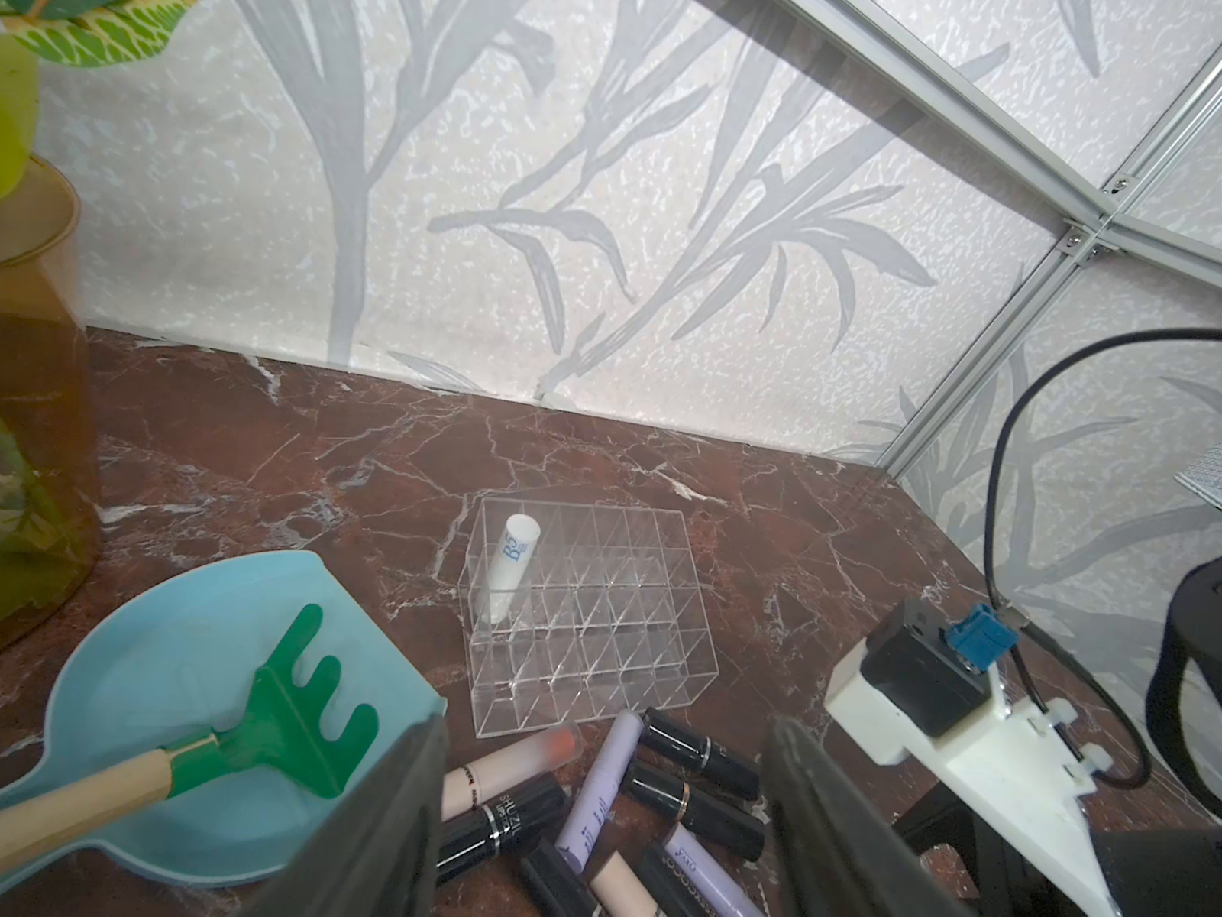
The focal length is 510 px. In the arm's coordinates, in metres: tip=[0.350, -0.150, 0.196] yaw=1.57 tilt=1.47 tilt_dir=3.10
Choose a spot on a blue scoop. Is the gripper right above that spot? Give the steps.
Blue scoop: pixel (133, 682)
Spot straight below the gripper: below the image
Error right in the image: about -0.153 m
Error up in the image: about 0.088 m
Image right, in the arm's axes = (cos(yaw), sin(yaw)) = (cos(1.57), sin(1.57)) = (0.001, 1.000)
Image up, in the arm's axes = (-sin(yaw), cos(yaw)) = (-1.000, 0.001)
Move = error right * image right + error up * image up = -0.153 * (0.001, 1.000) + 0.088 * (-1.000, 0.001) = (-0.088, -0.153) m
Target = tip + move = (0.350, -0.150) + (-0.088, -0.153) = (0.262, -0.303) m
Distance to move = sqrt((-0.088)^2 + (-0.153)^2) = 0.177 m
Lined up (within 0.02 m)? 0.177 >= 0.02, so no
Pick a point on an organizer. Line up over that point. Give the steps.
Organizer: pixel (589, 635)
Spot straight below the gripper: below the image
Error right in the image: about 0.060 m
Error up in the image: about 0.166 m
Image right, in the arm's axes = (cos(yaw), sin(yaw)) = (cos(1.57), sin(1.57)) = (0.001, 1.000)
Image up, in the arm's axes = (-sin(yaw), cos(yaw)) = (-1.000, 0.001)
Move = error right * image right + error up * image up = 0.060 * (0.001, 1.000) + 0.166 * (-1.000, 0.001) = (-0.166, 0.060) m
Target = tip + move = (0.350, -0.150) + (-0.166, 0.060) = (0.184, -0.090) m
Distance to move = sqrt((-0.166)^2 + 0.060^2) = 0.177 m
Already lined up (within 0.02 m)? 0.177 >= 0.02, so no
